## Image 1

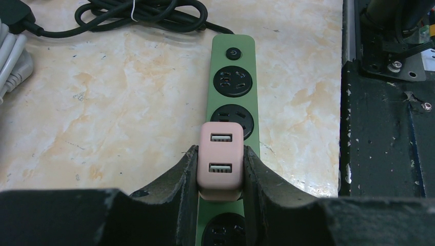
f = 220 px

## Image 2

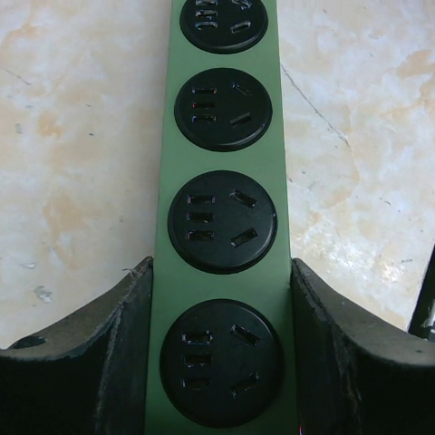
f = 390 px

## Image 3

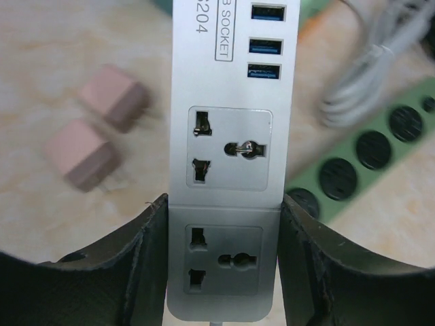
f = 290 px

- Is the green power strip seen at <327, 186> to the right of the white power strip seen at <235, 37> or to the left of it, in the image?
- Right
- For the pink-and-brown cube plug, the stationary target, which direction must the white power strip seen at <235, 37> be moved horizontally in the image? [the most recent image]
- Left
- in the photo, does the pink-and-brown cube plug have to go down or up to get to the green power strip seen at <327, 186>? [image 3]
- Down
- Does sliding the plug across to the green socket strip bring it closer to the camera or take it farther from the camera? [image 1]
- Farther
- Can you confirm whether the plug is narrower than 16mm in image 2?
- No
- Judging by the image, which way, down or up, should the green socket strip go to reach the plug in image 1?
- Down
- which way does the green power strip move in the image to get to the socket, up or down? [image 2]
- Down
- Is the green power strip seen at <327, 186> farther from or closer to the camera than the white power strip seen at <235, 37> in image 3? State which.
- Farther
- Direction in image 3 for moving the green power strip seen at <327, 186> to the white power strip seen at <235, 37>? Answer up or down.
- Up
